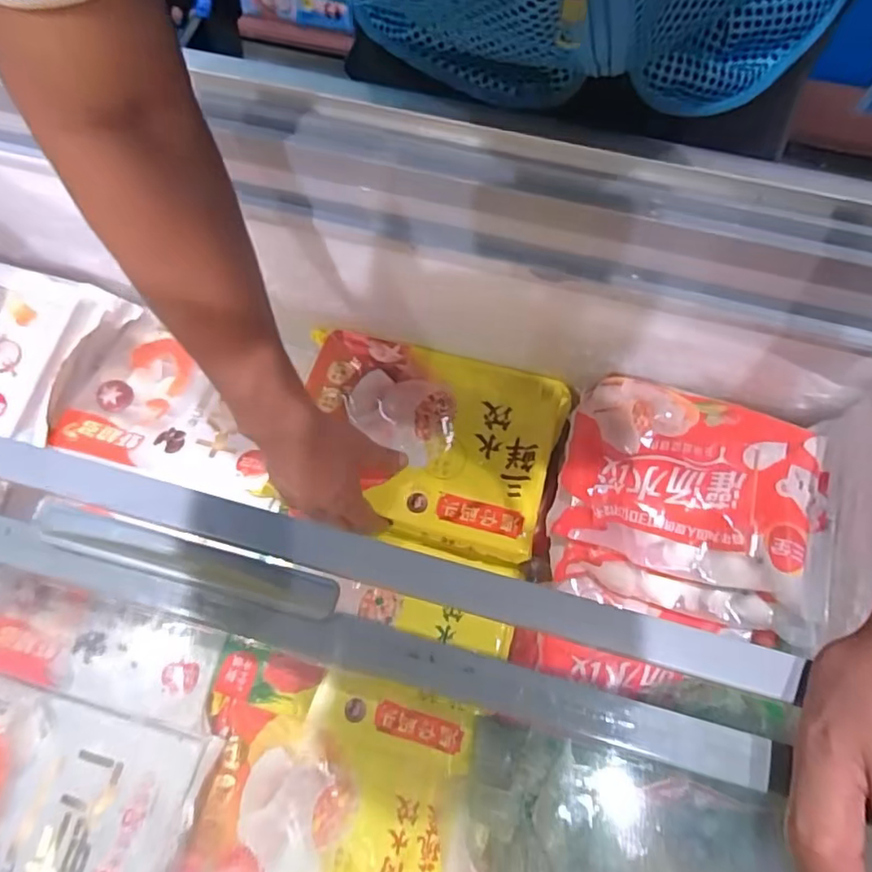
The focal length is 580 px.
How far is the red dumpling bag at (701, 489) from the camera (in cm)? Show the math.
Edges: (563, 456), (810, 519)
True size ≈ 23.3 cm
Size in the image = sqrt((810 - 563)^2 + (519 - 456)^2) = 255 px
Distance = focal length * true size / size in the image = 580 * 23.3 / 255 = 53.0 cm
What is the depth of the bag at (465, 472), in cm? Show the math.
Edges: (306, 381), (558, 444)
True size ≈ 27.5 cm
Size in the image = sqrt((558 - 306)^2 + (444 - 381)^2) = 260 px
Distance = focal length * true size / size in the image = 580 * 27.5 / 260 = 61.3 cm
